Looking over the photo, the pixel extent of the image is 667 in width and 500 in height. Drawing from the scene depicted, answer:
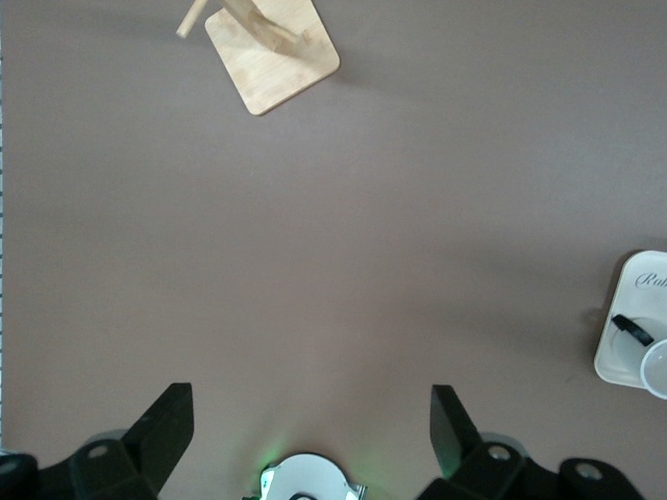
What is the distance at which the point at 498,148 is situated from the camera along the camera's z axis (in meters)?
0.608

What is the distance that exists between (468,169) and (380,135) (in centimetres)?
14.4

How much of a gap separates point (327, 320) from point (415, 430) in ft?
0.840

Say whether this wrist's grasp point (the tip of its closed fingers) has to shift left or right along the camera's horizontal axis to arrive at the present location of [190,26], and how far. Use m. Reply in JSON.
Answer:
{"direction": "left", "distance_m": 0.135}

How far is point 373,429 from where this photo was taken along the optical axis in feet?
2.392

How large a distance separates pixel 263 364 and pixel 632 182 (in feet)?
2.170

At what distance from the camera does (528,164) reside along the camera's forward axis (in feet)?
1.991

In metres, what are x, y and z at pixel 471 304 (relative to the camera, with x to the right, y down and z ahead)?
(0.221, 0.083, 0.661)

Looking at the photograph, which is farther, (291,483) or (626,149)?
(291,483)

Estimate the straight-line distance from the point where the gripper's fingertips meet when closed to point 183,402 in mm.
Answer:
50

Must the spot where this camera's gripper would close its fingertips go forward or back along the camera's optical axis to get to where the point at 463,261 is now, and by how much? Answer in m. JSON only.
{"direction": "forward", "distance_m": 0.485}

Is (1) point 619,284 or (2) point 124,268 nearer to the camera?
(1) point 619,284

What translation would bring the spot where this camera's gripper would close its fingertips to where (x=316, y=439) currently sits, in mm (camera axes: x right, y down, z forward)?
(-28, 281, 583)

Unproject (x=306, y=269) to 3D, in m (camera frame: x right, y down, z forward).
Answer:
(-0.050, 0.025, 0.683)

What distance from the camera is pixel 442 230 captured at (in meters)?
0.643

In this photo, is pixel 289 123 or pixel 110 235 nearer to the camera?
pixel 289 123

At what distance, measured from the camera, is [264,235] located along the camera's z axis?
0.680 metres

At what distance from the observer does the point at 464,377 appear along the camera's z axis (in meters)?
0.688

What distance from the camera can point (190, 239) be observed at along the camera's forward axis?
69.7 cm

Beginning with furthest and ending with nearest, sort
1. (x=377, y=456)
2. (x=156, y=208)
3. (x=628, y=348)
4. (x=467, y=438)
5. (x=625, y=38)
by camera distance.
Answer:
(x=377, y=456) → (x=156, y=208) → (x=628, y=348) → (x=625, y=38) → (x=467, y=438)

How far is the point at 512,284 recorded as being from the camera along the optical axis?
0.647 metres

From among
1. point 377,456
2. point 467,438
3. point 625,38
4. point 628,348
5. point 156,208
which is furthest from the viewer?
point 377,456

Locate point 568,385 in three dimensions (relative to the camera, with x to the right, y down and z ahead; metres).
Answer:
(0.387, 0.220, 0.669)

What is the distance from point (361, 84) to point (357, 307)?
35.6 centimetres

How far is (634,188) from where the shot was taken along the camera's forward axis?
23.46 inches

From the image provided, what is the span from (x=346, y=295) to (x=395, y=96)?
0.326m

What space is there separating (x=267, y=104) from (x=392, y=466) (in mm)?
668
